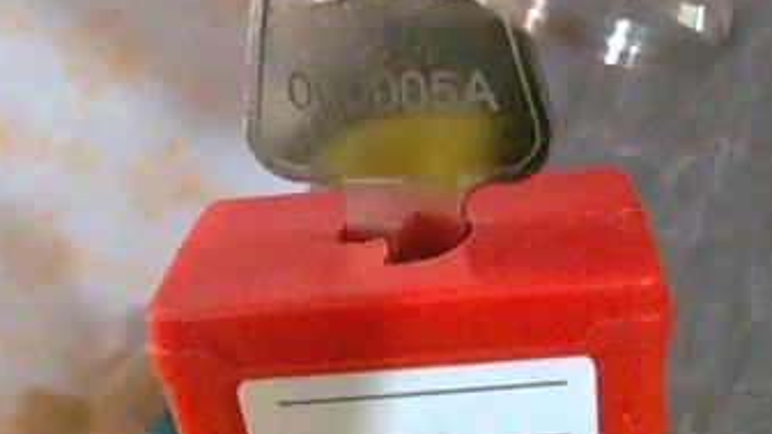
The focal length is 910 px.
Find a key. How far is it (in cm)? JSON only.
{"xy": [394, 95], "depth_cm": 7.7}
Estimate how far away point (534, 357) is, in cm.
6.6
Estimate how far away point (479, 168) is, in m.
0.078
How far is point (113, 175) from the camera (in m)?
0.601
